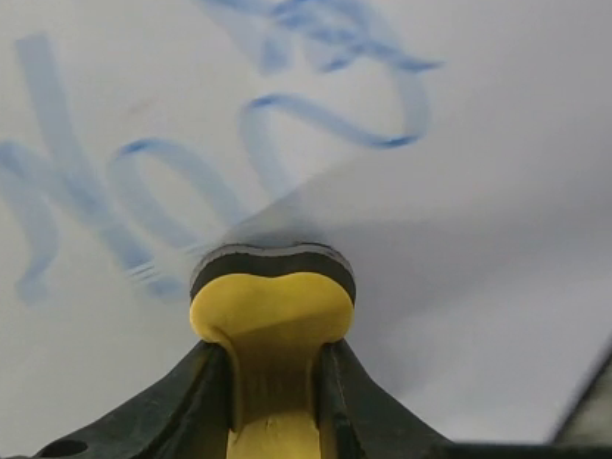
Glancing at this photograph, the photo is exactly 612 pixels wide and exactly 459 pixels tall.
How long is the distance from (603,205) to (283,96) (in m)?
0.090

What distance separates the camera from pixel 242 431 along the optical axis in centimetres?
13.6

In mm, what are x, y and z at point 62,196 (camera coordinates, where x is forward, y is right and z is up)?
(143, -60, 8)

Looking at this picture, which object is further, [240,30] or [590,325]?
[590,325]

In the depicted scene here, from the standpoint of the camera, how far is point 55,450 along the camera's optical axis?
73 mm

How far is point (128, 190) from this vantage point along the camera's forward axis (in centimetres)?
14.4

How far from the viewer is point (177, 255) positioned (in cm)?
15.3

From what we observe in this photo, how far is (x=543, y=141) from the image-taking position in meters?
0.146

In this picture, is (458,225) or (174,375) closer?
(174,375)

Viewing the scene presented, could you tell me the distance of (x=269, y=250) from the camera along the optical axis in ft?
0.455

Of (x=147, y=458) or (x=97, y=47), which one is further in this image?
(x=97, y=47)

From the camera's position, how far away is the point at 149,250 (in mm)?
151

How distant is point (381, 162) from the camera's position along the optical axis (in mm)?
145

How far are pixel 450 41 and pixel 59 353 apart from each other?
0.439ft

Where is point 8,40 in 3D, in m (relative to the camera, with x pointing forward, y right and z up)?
(0.126, -0.065, 0.041)

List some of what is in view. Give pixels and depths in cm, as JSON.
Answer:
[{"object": "eraser", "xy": [272, 308], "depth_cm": 12.4}, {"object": "scribbles", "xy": [174, 153], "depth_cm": 14.0}]

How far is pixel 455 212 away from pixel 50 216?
0.104 m

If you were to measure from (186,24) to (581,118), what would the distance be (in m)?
0.096
